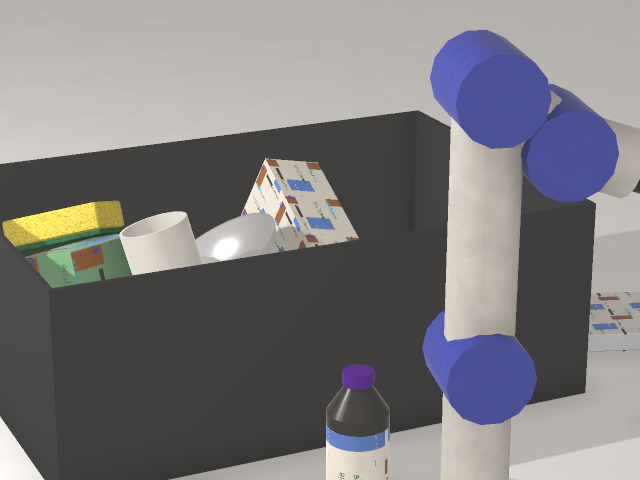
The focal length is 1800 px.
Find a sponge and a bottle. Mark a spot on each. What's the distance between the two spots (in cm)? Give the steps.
Sponge: pixel (64, 226), depth ≈ 194.3 cm
Bottle: pixel (357, 429), depth ≈ 169.3 cm
Gap in the image plane ≈ 36.6 cm
Depth gap = 194.3 - 169.3 = 25.0 cm
Distance = √(gap in the image plane² + depth gap²) = √(36.6² + 25.0²) = 44.3 cm
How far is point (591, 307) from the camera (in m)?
2.157
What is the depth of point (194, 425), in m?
1.779
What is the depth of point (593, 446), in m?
1.857
